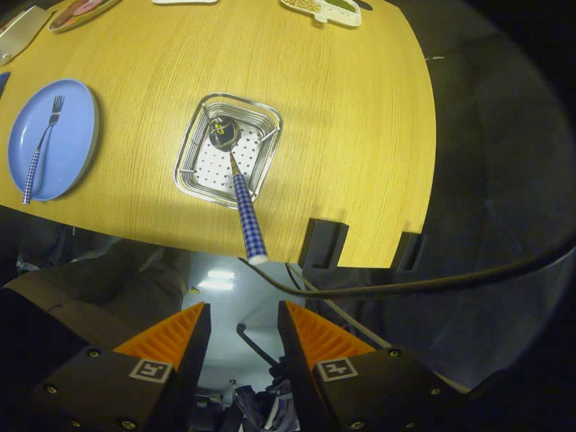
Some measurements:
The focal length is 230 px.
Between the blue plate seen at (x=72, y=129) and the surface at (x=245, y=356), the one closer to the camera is the blue plate seen at (x=72, y=129).
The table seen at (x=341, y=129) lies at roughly 11.6 inches from the camera.
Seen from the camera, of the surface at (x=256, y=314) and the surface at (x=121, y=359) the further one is the surface at (x=256, y=314).
